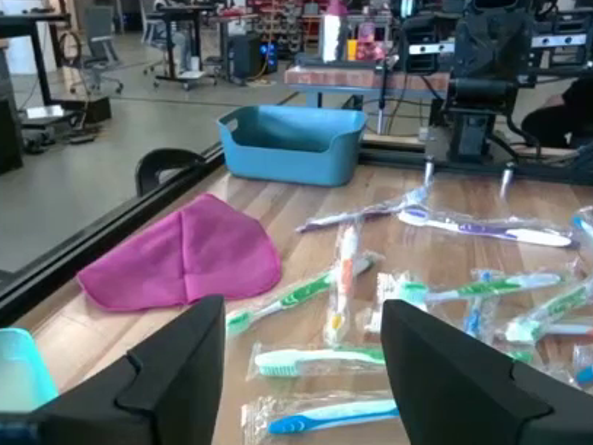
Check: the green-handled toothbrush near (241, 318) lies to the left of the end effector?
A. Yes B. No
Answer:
A. Yes
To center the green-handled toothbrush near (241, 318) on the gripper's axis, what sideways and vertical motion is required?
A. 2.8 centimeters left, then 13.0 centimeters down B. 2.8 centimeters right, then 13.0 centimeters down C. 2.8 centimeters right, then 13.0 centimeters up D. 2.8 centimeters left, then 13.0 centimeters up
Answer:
A. 2.8 centimeters left, then 13.0 centimeters down
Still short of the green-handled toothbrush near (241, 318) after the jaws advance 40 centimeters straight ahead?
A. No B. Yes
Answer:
A. No
